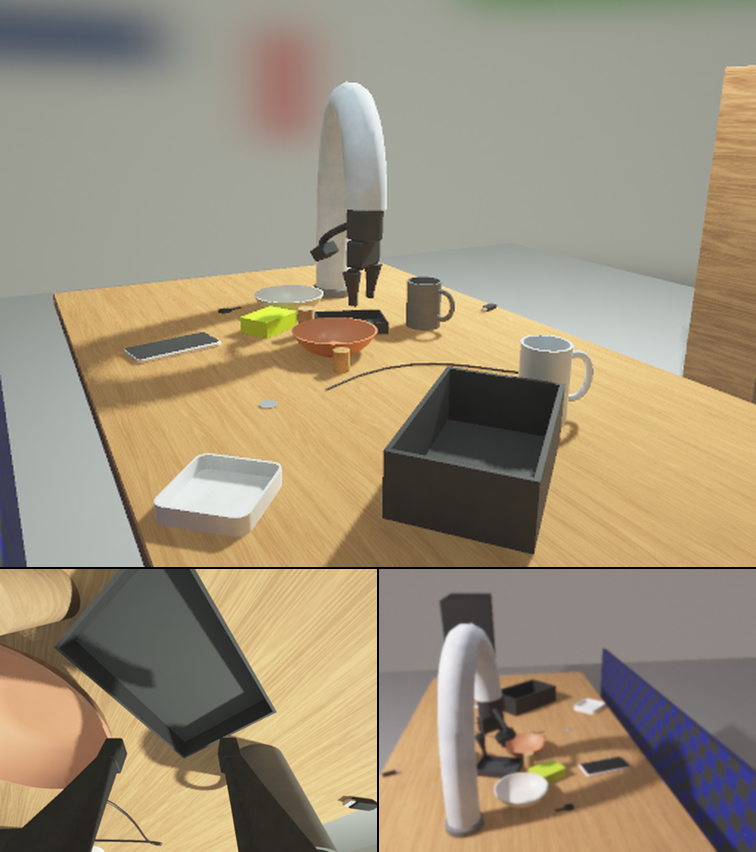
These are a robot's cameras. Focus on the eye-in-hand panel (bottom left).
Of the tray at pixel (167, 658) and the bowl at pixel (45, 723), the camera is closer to the tray.
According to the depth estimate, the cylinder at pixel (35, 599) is 3.1 in from the camera.
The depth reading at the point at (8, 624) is 2.8 in.
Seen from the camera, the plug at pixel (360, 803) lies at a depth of 9.2 in.
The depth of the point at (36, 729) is 6.6 in.
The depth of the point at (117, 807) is 10.2 in.
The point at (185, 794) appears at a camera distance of 9.5 in.
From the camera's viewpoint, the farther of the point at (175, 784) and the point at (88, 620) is the point at (175, 784).
